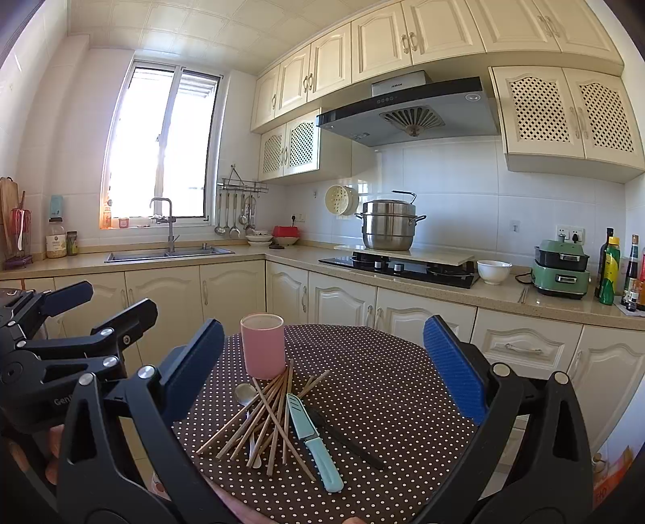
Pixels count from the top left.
the pink cup at <263, 347> depth - 415 millimeters
depth of the black sheath at <349, 441> - 265 millimeters
distance the metal spoon at <245, 393> to pixel <521, 225> - 1358 millimeters
how much farther the brown polka-dot cloth at <387, 379> is than the metal spoon at <245, 393> - 74 millimeters
the teal knife at <315, 441> vs pixel <391, 400> closest - the teal knife at <315, 441>
pixel <296, 220> distance from lens - 2246 millimeters
farther of pixel <521, 225> and pixel <296, 173> - pixel <296, 173>
